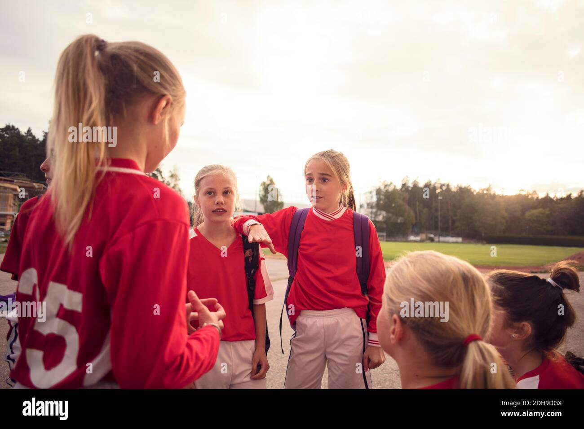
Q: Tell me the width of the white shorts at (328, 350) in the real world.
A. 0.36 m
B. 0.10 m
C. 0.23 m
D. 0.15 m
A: A. 0.36 m
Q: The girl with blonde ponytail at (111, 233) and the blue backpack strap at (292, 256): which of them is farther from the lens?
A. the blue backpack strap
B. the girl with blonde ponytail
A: A. the blue backpack strap
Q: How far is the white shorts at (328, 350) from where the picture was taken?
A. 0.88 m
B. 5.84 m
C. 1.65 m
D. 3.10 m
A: C. 1.65 m
